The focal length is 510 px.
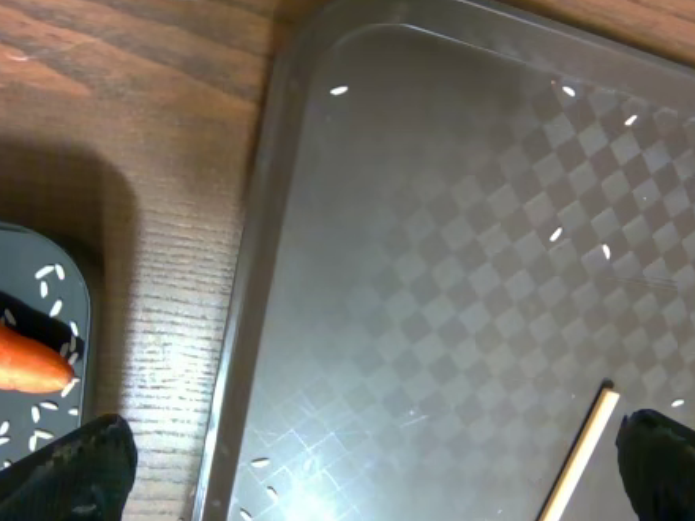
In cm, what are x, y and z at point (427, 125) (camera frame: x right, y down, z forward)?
(3.3, -5.5, 20.9)

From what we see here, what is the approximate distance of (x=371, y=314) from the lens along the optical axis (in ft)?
0.72

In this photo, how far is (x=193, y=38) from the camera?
192mm

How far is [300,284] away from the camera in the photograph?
0.21m

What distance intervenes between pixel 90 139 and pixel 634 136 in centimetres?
22.6

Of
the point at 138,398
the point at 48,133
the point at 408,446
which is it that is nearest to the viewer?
the point at 48,133

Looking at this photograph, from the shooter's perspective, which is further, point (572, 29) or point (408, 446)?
point (408, 446)

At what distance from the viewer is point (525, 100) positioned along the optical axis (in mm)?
213

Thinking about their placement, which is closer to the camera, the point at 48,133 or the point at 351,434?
the point at 48,133

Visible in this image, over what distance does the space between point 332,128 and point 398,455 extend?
147mm

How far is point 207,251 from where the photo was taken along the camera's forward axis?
8.13 inches

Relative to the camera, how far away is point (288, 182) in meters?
0.20

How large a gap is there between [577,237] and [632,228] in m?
0.03

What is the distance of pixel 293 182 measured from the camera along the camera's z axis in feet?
0.67

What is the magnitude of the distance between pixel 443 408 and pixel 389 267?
7.1 centimetres

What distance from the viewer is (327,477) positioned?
23.0 cm

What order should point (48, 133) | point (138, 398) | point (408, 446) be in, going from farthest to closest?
point (408, 446), point (138, 398), point (48, 133)

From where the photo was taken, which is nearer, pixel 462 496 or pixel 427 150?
pixel 427 150

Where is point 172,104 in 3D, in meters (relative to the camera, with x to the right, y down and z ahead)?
(-0.065, -0.058, 0.195)

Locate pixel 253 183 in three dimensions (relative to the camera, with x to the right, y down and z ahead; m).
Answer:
(-0.036, -0.030, 0.201)

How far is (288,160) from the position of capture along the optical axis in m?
0.20

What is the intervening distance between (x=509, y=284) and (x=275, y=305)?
0.339ft

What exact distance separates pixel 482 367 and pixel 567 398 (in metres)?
0.05
